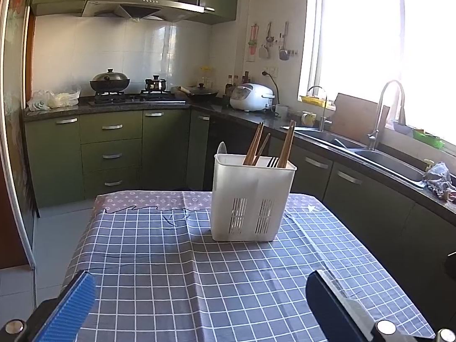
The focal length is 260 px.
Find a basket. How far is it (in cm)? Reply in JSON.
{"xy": [249, 197], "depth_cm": 44.3}
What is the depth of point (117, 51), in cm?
187.6
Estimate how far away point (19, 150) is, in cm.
130.7
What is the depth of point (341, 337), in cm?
7.1
